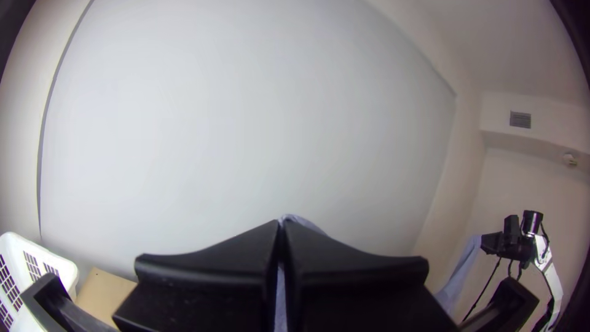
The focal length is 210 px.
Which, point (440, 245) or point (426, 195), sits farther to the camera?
point (440, 245)

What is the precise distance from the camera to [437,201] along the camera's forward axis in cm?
102.6

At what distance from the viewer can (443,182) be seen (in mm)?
1010

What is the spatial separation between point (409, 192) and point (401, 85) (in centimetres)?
50.9

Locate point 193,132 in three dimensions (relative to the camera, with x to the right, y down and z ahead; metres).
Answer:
(-0.247, -0.108, 0.568)

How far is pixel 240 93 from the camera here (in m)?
0.584

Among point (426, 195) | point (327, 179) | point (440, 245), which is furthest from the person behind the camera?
point (440, 245)

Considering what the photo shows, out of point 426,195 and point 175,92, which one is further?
point 426,195

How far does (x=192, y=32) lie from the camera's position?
498 millimetres

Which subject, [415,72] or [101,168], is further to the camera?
[415,72]

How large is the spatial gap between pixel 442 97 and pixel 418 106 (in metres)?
0.283

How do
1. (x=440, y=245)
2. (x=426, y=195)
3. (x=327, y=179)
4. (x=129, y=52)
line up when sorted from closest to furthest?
(x=129, y=52), (x=327, y=179), (x=426, y=195), (x=440, y=245)

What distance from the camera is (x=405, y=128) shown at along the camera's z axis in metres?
0.797

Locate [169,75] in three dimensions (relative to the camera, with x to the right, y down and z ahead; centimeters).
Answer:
(-32.0, -27.4, 51.4)

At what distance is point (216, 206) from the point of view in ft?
2.043

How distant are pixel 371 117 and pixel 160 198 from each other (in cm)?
77.6

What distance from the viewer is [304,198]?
0.708m

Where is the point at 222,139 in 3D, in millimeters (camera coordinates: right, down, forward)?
(-168, -88, 596)

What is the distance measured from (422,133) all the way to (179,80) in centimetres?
103.2

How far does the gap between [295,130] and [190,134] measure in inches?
12.53

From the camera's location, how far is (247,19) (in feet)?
1.743

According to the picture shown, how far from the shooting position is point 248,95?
0.592 metres

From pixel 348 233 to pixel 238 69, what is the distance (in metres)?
0.726
